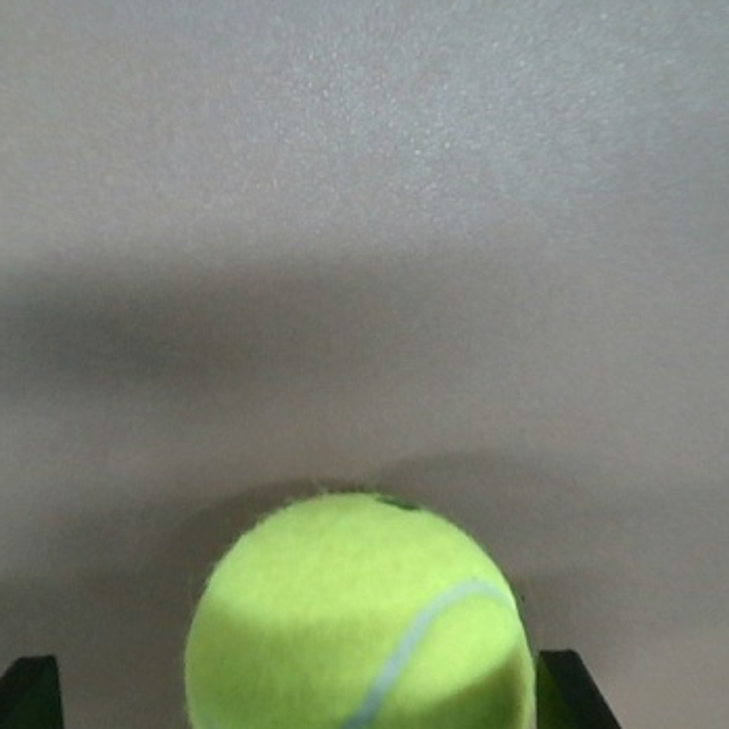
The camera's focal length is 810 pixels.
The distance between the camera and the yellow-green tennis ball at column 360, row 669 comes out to 134 millimeters.
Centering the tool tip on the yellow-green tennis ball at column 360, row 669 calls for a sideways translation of 12 millimeters right.
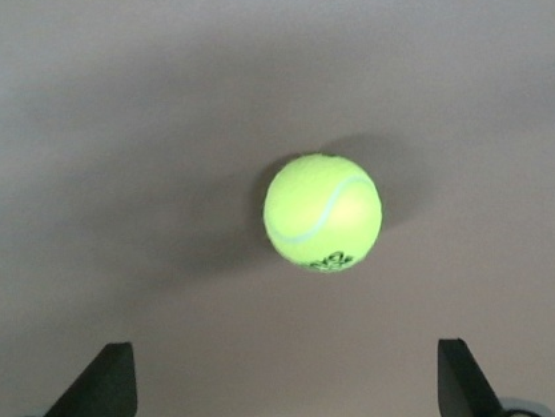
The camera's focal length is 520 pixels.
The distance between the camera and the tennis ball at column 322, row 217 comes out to 280 millimeters.
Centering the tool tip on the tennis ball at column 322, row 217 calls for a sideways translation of 13 millimeters right.
